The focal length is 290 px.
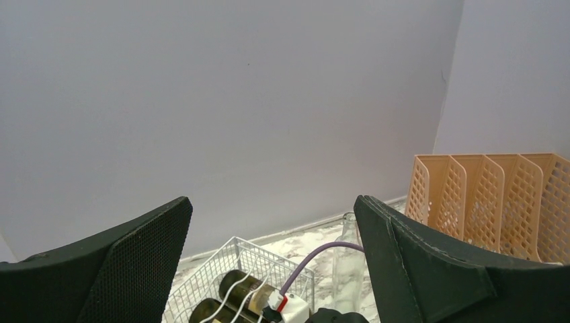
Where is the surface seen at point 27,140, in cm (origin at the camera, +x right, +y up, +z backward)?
(-50.4, 4.7, -55.8)

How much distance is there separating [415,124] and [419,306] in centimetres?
92.4

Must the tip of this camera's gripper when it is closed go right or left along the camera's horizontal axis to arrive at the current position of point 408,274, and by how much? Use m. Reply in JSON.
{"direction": "right", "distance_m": 0.045}

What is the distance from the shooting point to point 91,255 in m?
0.075

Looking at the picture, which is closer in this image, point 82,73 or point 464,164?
point 82,73

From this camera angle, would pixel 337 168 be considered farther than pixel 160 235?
Yes

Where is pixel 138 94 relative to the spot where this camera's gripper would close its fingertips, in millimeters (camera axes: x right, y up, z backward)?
(-298, 163, -445)

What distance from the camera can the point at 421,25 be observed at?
77.5cm

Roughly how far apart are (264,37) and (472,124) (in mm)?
658

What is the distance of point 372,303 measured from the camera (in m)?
0.654

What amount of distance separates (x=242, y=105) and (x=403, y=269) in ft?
2.073

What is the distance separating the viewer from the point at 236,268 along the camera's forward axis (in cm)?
71.0

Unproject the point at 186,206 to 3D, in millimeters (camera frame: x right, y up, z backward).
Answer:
(-50, -21, -144)

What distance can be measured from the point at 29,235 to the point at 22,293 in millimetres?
783

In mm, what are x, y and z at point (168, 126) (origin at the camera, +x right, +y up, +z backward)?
(-264, 86, -642)

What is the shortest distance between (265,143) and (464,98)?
61.0cm

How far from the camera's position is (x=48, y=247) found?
654 millimetres

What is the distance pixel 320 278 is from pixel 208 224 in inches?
12.89

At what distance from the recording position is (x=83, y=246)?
83 millimetres

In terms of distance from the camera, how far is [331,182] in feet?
2.898

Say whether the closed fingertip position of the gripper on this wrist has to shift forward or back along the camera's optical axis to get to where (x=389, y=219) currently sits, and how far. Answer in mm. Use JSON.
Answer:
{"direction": "back", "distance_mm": 41}

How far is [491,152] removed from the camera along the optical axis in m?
0.817

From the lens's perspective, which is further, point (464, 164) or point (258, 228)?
point (258, 228)

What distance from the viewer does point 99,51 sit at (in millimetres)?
538

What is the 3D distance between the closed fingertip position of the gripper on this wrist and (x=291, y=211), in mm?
734

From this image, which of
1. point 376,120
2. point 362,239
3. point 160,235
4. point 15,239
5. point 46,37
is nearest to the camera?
point 160,235

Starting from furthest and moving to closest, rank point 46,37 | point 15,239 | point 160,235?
point 15,239, point 46,37, point 160,235
